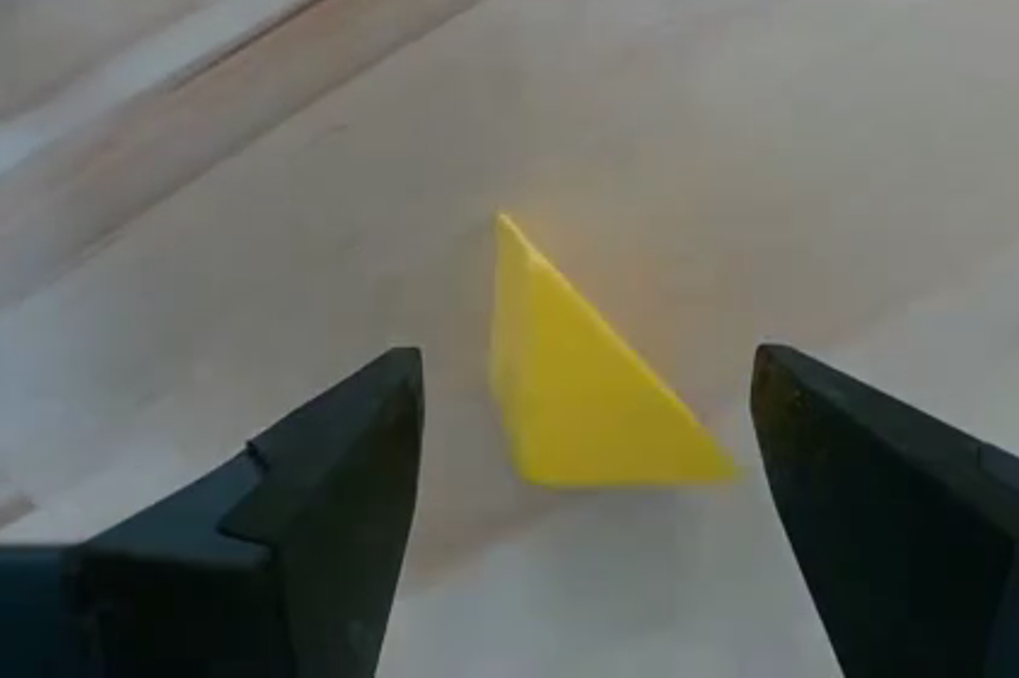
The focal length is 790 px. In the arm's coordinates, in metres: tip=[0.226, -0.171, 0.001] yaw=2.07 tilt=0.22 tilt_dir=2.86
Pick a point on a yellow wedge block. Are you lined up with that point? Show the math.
Yellow wedge block: pixel (583, 389)
Spot straight below the gripper: (599, 387)
Gap right in the picture ≈ -0.005 m
Gap up in the picture ≈ 0.004 m
Picture right, in the arm's axes = (cos(yaw), sin(yaw)) = (cos(2.07), sin(2.07)) = (-0.479, 0.878)
Picture up, in the arm's axes = (-sin(yaw), cos(yaw)) = (-0.878, -0.479)
Move = gap right × picture right + gap up × picture up = -0.005 × (-0.479, 0.878) + 0.004 × (-0.878, -0.479) = (-0.001, -0.006) m
Target = tip + move = (0.226, -0.171) + (-0.001, -0.006) = (0.225, -0.177) m
Distance to move = √((-0.001)² + (-0.006)²) = 0.006 m
Lined up (within 0.02 m)? 0.006 < 0.02, so yes
